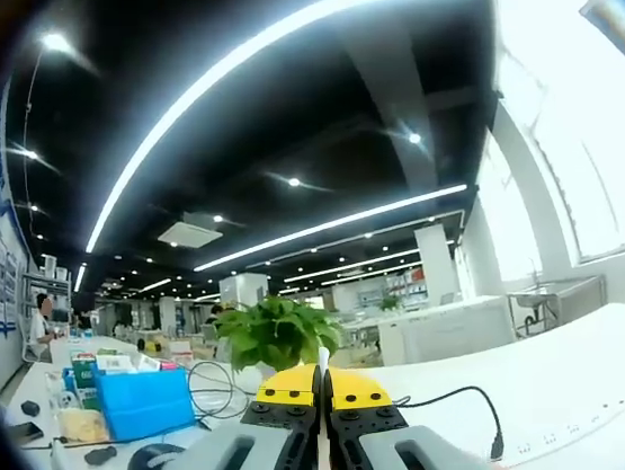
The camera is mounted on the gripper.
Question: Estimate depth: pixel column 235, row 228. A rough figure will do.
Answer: About 4.1 metres.

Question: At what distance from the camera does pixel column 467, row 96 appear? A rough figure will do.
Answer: About 1.9 metres.

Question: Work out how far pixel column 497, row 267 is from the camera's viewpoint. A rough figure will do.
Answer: About 3.1 metres.

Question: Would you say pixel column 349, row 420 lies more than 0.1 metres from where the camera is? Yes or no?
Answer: No.

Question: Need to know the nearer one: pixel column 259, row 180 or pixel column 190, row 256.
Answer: Pixel column 259, row 180.

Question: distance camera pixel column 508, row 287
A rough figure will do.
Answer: About 2.6 metres.

